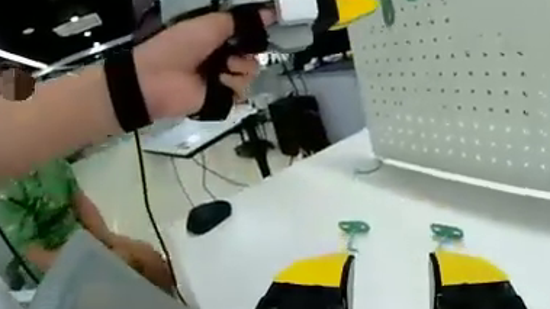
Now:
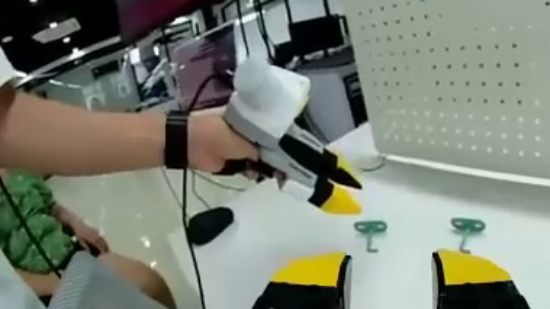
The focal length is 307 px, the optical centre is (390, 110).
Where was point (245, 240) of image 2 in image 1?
[244, 238]
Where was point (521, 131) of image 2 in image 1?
[526, 142]
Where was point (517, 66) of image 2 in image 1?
[523, 74]
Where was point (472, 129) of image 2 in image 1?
[476, 138]
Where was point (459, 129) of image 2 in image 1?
[463, 138]
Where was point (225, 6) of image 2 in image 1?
hidden
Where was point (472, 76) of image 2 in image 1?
[477, 83]
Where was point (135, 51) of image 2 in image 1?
hidden
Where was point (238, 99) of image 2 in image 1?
moved
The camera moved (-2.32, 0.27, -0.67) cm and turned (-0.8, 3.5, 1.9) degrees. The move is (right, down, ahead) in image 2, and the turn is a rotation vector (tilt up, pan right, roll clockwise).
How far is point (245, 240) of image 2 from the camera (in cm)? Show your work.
Same point in image 1: (244, 238)
Lens distortion: too large to triangulate
Depth by eye ≈ 40.4 cm
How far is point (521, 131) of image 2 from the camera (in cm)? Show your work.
Same point in image 1: (526, 142)
Lens distortion: too large to triangulate
Depth by eye ≈ 40.4 cm
